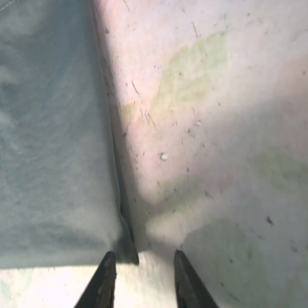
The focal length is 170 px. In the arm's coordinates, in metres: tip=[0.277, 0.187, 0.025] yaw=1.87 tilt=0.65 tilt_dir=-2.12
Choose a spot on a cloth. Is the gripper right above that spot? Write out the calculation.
Cloth: at (25, 146)
Going straight down, the gripper lands at: (147, 249)
Error right in the image ≈ -0.091 m
Error up in the image ≈ 0.059 m
Image right, in the arm's axes = (cos(yaw), sin(yaw)) = (cos(1.87), sin(1.87)) = (-0.295, 0.956)
Image up, in the arm's axes = (-sin(yaw), cos(yaw)) = (-0.956, -0.295)
Move = error right × image right + error up × image up = -0.091 × (-0.295, 0.956) + 0.059 × (-0.956, -0.295) = (-0.030, -0.104) m
Goal = tip + move = (0.277, 0.187) + (-0.030, -0.104) = (0.247, 0.083) m
Length of the move = √((-0.030)² + (-0.104)²) = 0.108 m
Lined up (within 0.02 m)? 0.108 ≥ 0.02, so no
